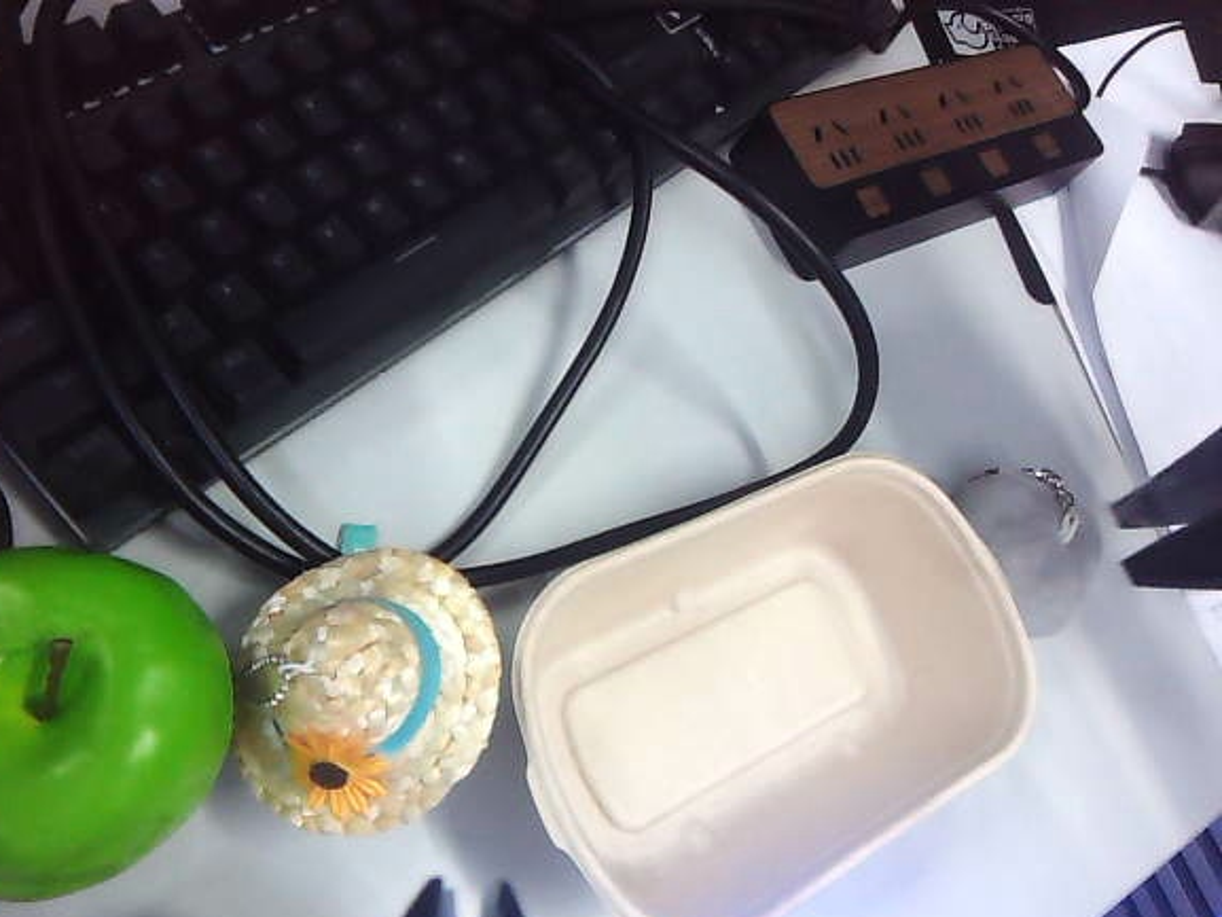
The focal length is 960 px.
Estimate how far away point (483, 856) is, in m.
0.294
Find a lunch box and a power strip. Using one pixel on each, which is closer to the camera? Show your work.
Lunch box: pixel (714, 710), depth ≈ 33.6 cm
Power strip: pixel (915, 128), depth ≈ 43.8 cm
Compare the depths: 33.6 < 43.8
Answer: lunch box
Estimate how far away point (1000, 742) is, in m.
0.325
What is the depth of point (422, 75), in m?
0.330
